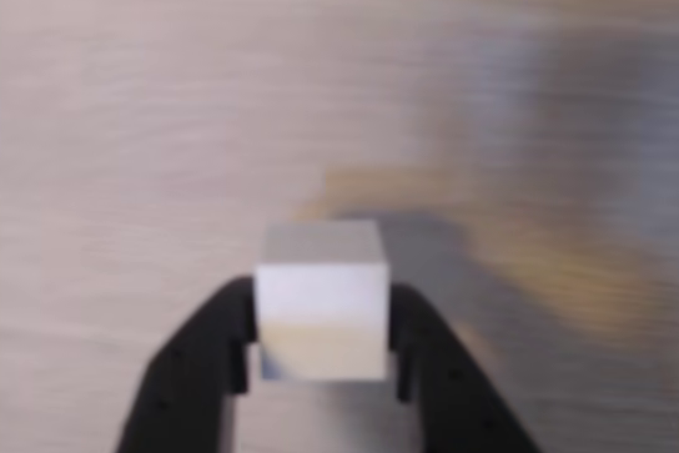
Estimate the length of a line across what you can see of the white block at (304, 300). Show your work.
Real span ≈ 2.6 cm
Edge pixels: (256, 300), (387, 300)
Span in the image = 387 - 256 = 131 px
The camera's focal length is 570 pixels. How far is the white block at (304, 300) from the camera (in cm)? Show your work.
Depth = focal length × real span / span in the image = 570 × 2.6 / 131 = 11.3 cm
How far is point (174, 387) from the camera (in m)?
0.087
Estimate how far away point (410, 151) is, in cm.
15.2
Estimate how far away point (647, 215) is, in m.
0.145
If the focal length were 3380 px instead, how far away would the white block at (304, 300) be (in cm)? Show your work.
Depth = focal length × real span / span in the image = 3380 × 2.6 / 131 = 67.1 cm
